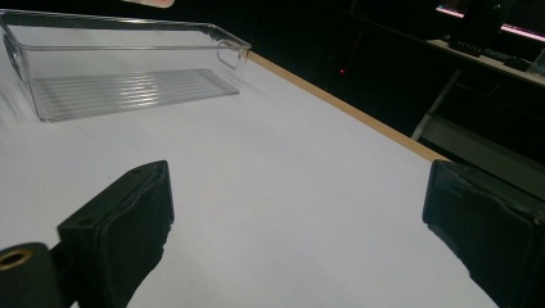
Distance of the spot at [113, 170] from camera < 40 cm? yes
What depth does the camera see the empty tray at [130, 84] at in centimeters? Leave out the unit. 32.2
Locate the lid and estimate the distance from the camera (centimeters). not in the image
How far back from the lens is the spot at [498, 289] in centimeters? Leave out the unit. 6.4
